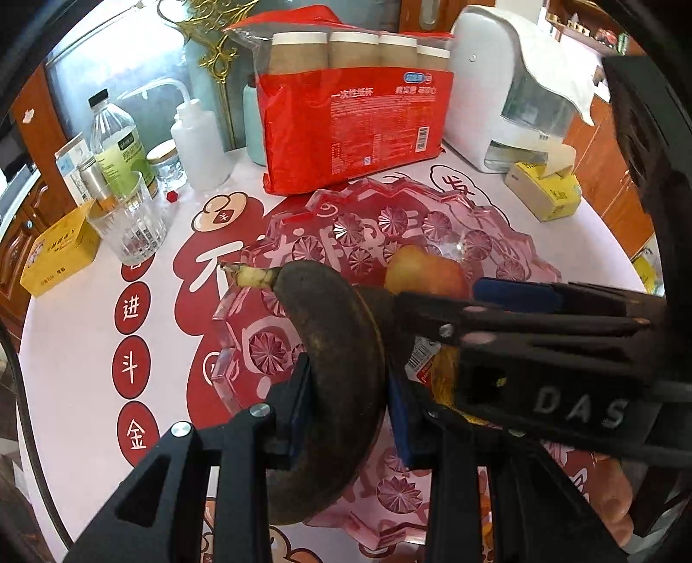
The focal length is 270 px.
point (507, 135) camera depth = 29.1cm.
farther one between point (482, 461) and the overripe banana located at (333, 368) = The overripe banana located at (333, 368).
closest between point (362, 94) and point (463, 392) = Point (463, 392).
depth order point (259, 79) vs point (554, 293) - farther = Point (259, 79).
point (474, 248) camera depth = 22.8cm.
range point (463, 392) to the overripe banana located at (333, 368) = 5.7cm.
distance from point (554, 293) to point (362, 94) = 26.2cm.
